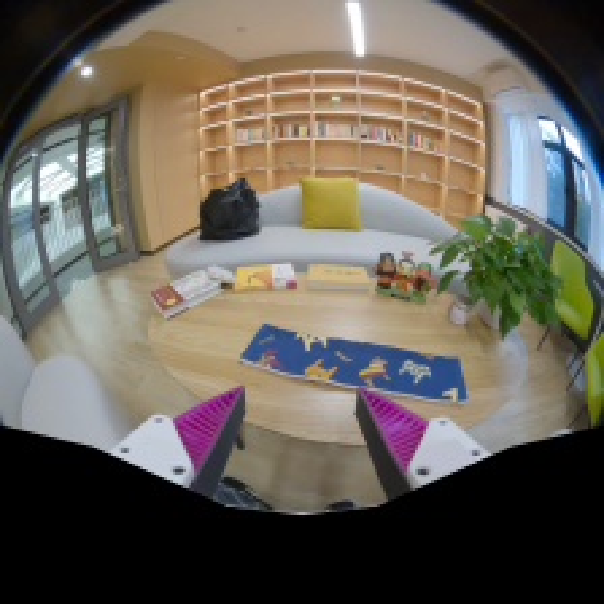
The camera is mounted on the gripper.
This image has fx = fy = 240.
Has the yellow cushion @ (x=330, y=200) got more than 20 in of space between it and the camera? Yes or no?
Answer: yes
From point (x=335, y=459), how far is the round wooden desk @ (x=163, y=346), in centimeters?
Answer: 67.2 cm
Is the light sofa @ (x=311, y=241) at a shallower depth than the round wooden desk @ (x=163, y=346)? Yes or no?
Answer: no
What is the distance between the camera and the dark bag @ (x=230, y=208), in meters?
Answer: 1.212 m
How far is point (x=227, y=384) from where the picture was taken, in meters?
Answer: 0.438 m
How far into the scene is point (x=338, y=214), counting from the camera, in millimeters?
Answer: 1496 mm
